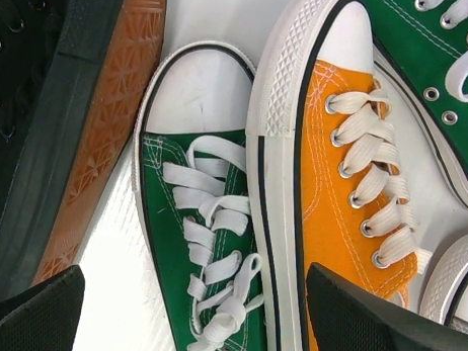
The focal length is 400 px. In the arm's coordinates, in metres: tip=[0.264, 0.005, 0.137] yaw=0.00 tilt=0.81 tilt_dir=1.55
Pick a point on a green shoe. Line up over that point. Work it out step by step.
Green shoe: at (206, 313)
Spot straight below the gripper: (190, 247)
Error right in the picture ≈ 0.008 m
Error up in the picture ≈ -0.034 m
Picture right, in the arm's axes = (cos(yaw), sin(yaw)) = (cos(0.00), sin(0.00)) = (1.000, 0.000)
Picture up, in the arm's axes = (-sin(yaw), cos(yaw)) = (0.000, 1.000)
Move = error right · picture right + error up · picture up = 0.008 · (1.000, 0.000) + (-0.034) · (0.000, 1.000) = (0.008, -0.034) m
Goal = tip + move = (0.264, 0.005) + (0.008, -0.034) = (0.272, -0.029) m
Length of the move = √(0.008² + (-0.034)²) = 0.035 m
Lined up to begin with (within 0.02 m)? 0.035 ≥ 0.02, so no
